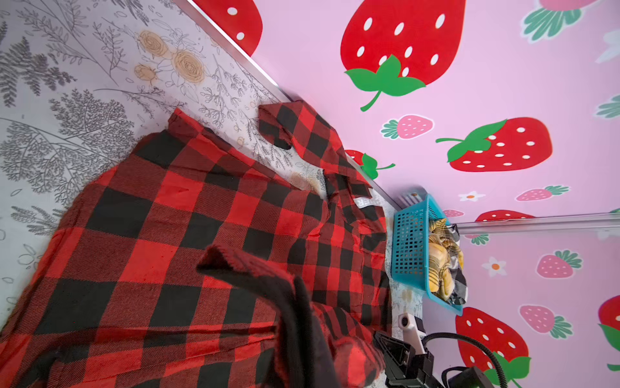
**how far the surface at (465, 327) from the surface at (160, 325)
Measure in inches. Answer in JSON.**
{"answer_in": 32.9}

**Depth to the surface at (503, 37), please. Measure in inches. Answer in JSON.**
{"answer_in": 11.2}

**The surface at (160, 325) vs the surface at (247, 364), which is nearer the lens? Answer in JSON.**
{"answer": "surface at (160, 325)"}

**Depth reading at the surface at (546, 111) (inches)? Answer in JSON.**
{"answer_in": 14.2}

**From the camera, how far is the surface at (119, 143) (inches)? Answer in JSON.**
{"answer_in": 9.0}

